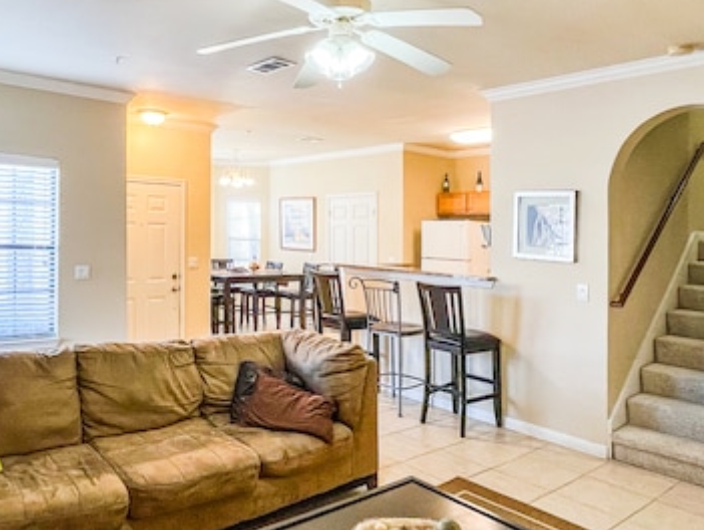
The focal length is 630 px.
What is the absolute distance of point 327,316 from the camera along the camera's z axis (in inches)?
230

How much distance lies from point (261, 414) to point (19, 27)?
2.53 meters

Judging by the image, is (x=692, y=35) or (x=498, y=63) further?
(x=498, y=63)

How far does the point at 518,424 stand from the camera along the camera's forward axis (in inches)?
194

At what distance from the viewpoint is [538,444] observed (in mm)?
4616

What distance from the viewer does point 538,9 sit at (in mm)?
3071

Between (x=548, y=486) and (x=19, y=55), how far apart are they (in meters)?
4.32

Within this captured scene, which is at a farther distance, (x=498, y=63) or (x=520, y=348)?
(x=520, y=348)

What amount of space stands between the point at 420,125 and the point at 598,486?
4.11 metres

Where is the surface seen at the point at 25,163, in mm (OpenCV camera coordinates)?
(-2445, -773, 4874)

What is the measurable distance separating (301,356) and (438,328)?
146cm

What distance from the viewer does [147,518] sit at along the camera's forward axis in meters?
2.85

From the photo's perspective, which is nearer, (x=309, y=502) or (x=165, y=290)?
(x=309, y=502)

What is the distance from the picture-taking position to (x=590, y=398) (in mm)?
4405

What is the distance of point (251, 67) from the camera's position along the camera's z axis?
431 cm

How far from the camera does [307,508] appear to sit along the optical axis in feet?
11.6

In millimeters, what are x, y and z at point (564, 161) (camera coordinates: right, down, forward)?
(1572, -763, 4522)

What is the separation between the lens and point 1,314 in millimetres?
4943

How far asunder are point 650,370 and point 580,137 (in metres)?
1.77

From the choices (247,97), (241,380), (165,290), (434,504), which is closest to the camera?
(434,504)

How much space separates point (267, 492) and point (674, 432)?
2.74 m

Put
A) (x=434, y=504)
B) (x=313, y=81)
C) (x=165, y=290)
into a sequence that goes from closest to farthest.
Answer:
(x=434, y=504) < (x=313, y=81) < (x=165, y=290)

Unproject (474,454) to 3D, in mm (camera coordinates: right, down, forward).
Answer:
(856, 1299, 4400)
